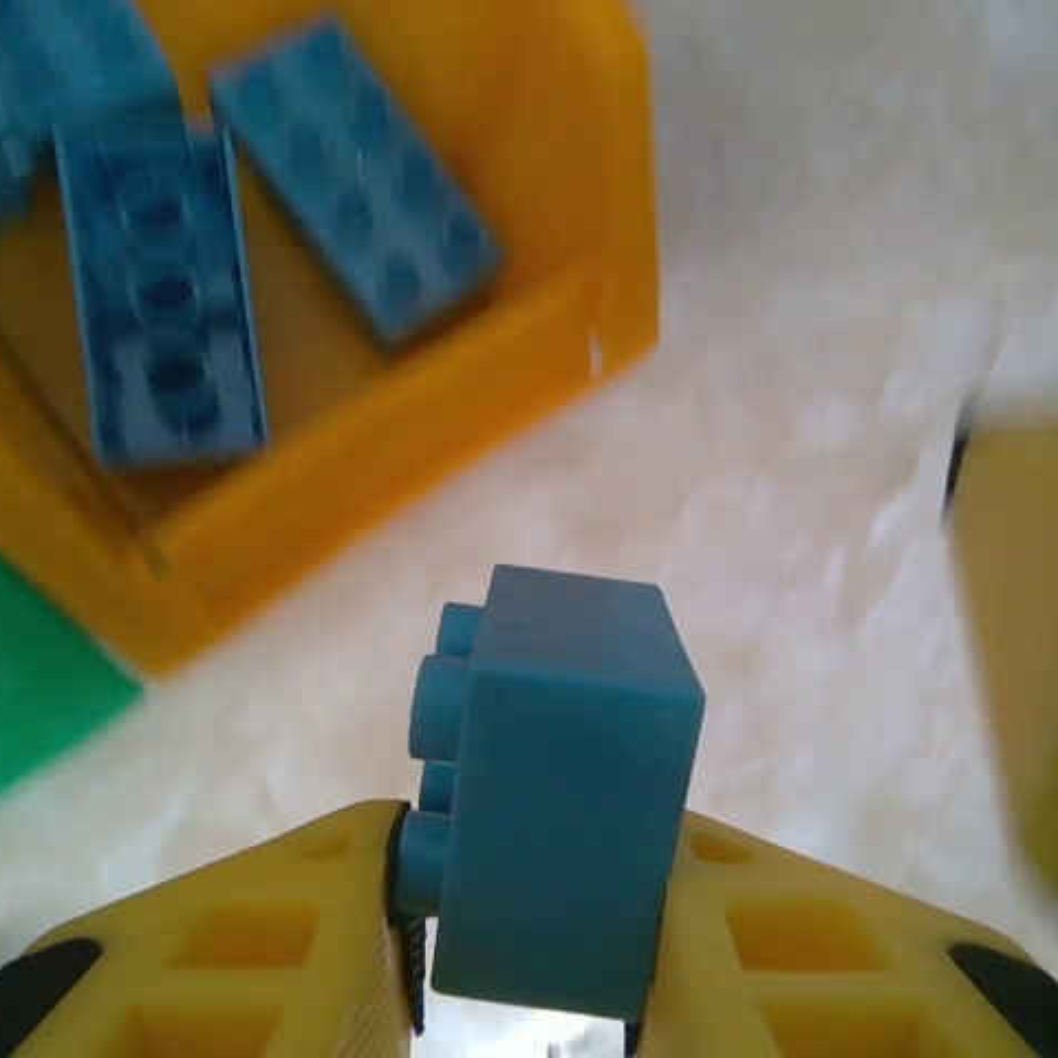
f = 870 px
Input: What is the maximum extent of the small light blue lego near (358, 177)? A rough figure will do.
Output: 64 millimetres
Input: the small light blue lego near (358, 177), width
A rough figure will do.
Output: 32 millimetres
Input: How far is the light blue brick near (567, 710) from me, looking through this camera? A rough figure will do.
Output: 72 millimetres
